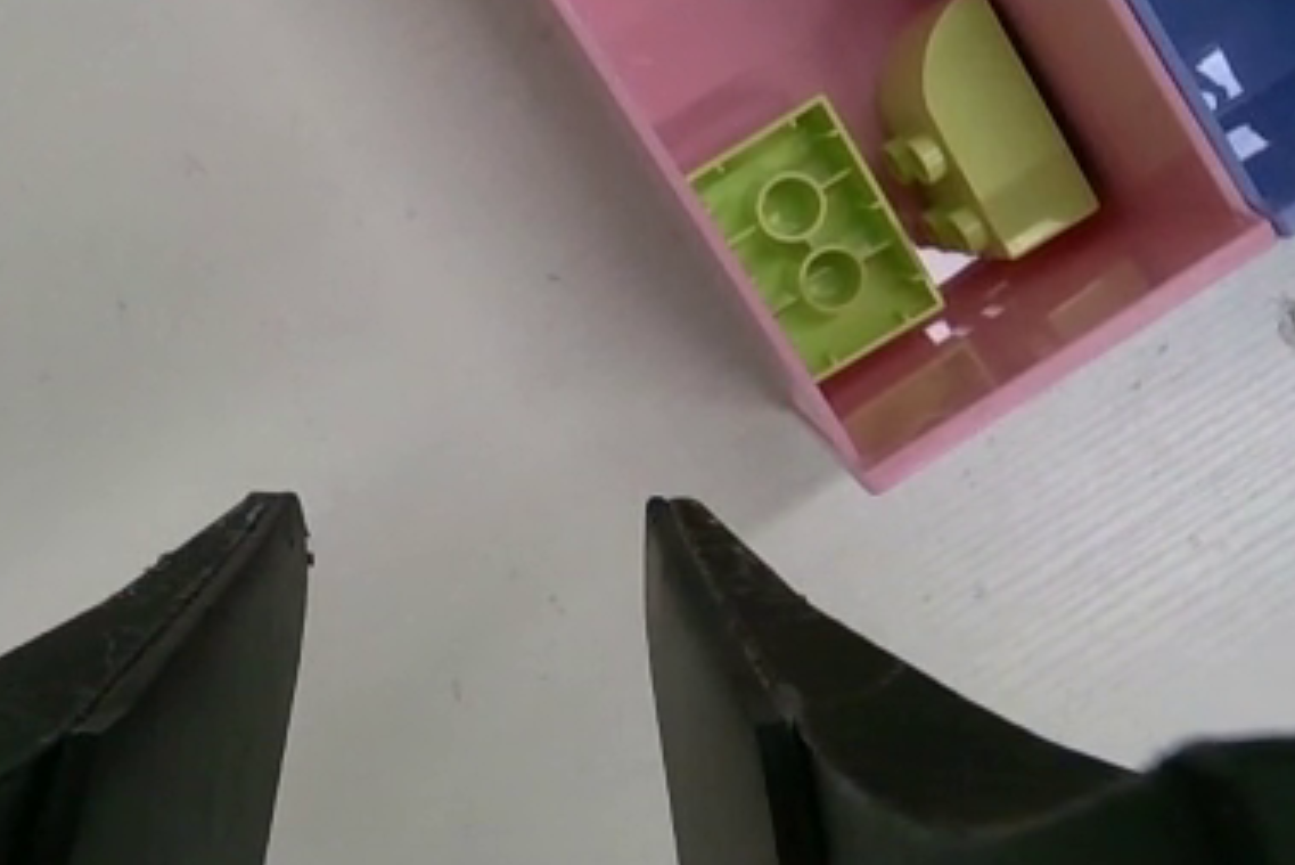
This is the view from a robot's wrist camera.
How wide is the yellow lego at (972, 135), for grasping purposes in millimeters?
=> 28 mm
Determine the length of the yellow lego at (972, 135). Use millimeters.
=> 47 mm
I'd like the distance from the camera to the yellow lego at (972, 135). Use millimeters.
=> 242 mm
